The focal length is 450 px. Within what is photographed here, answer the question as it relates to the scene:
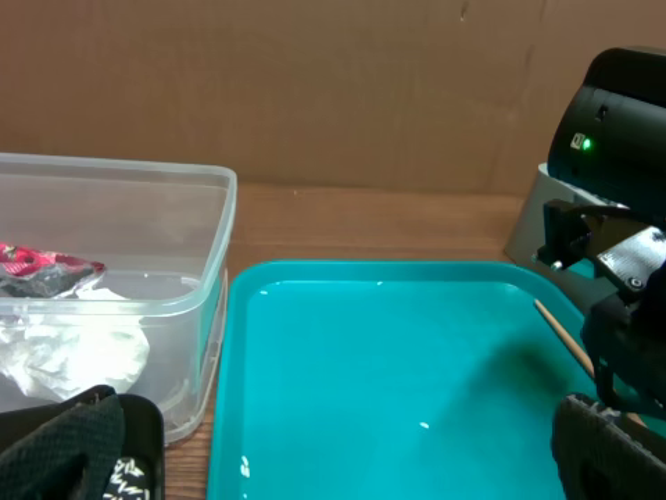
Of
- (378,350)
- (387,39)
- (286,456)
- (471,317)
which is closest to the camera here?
(286,456)

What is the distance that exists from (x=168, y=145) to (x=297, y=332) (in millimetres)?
351

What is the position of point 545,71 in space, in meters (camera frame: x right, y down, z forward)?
(0.269, -0.226, 0.563)

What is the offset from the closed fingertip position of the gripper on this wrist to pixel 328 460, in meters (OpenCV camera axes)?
(-0.003, 0.089, 0.168)

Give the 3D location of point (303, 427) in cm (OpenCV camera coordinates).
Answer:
(-1.9, 11.1, 28.1)

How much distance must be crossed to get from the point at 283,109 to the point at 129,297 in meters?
0.308

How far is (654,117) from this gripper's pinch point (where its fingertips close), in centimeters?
17.8

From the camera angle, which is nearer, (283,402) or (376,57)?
(283,402)

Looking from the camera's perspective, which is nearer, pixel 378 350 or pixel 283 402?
pixel 283 402

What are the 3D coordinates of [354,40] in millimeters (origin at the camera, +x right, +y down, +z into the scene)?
(25, -245, 528)

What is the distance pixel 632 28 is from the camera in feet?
1.782

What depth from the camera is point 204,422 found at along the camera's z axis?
0.914 feet

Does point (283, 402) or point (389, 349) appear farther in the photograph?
point (389, 349)

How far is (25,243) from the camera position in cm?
37.7

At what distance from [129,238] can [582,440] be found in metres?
0.373

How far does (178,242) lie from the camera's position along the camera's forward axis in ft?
1.274

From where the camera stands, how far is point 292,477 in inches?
9.96

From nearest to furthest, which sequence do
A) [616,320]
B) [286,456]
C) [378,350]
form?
[616,320] < [286,456] < [378,350]

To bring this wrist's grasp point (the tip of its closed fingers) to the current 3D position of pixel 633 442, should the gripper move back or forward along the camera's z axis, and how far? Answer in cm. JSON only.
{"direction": "back", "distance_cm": 2.4}

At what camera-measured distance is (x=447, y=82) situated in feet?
1.838

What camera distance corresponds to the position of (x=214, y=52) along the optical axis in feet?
1.722

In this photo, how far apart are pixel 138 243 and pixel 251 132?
0.813 ft

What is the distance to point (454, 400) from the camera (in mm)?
311

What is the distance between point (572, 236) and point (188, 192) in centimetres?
28.1

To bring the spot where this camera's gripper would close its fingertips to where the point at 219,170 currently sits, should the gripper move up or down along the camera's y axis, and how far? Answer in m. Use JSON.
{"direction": "up", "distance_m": 0.097}

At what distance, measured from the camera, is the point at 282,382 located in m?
0.311

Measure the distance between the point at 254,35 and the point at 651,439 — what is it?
21.48 inches
